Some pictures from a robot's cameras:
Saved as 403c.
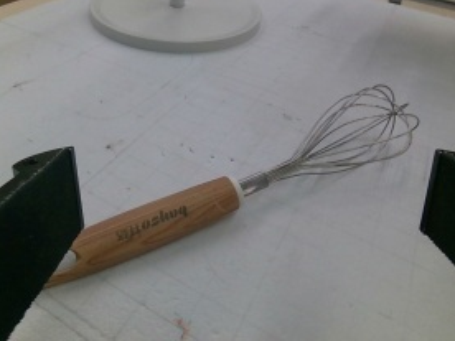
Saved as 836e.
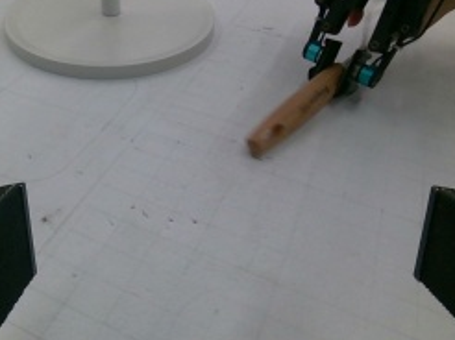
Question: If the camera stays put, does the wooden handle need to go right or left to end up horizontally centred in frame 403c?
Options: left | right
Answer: right

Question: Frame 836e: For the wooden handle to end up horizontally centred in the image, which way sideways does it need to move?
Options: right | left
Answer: left

